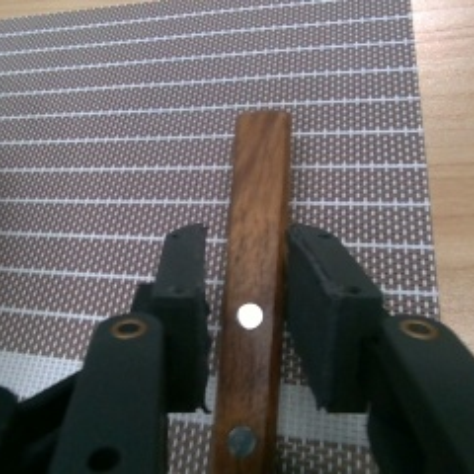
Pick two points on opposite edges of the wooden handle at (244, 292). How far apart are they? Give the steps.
Actual span ≈ 1.2 cm
Edge pixels: (224, 291), (281, 295)
Span in pixels = √((281 - 224)² + (295 - 291)²) = 57 px
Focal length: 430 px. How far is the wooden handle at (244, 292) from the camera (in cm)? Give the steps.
Distance = focal length · actual span / span in pixels = 430 · 1.2 / 57 = 9.1 cm
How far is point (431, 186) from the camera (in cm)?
11.9
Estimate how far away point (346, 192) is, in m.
0.123
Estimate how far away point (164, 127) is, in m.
0.149
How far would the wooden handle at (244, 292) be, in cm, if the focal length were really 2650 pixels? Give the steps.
Distance = focal length · actual span / span in pixels = 2650 · 1.2 / 57 = 55.8 cm
